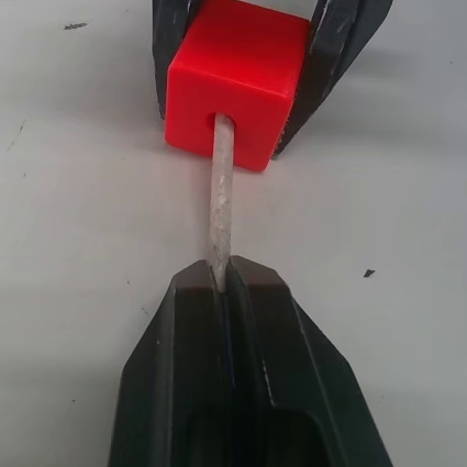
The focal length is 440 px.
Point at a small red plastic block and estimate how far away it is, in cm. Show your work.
Position in the image: (236, 65)
Endpoints: (171, 62), (292, 99)
Size in pixels = √((292 - 171)² + (99 - 62)²) = 127 px
Actual size ≈ 2.8 cm
Distance = focal length · actual size / size in pixels = 440 · 2.8 / 127 = 9.7 cm
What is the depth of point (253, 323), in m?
0.07
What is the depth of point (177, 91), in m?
0.10
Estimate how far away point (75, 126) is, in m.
0.12
